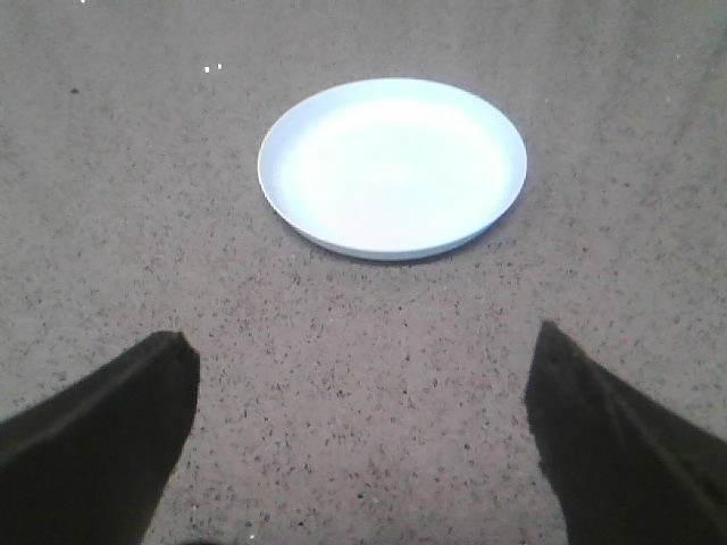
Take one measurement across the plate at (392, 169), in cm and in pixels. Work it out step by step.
Real span ≈ 18.0 cm
Opposite edges: (258, 169), (525, 169)
Span in pixels = 525 - 258 = 267 px
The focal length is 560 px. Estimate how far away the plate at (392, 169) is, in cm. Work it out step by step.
Depth = focal length · real span / span in pixels = 560 · 18.0 / 267 = 37.8 cm
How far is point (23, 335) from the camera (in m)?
0.321
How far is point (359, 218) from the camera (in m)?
0.371
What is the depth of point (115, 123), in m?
0.453
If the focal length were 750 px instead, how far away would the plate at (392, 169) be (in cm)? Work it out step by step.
Depth = focal length · real span / span in pixels = 750 · 18.0 / 267 = 50.6 cm
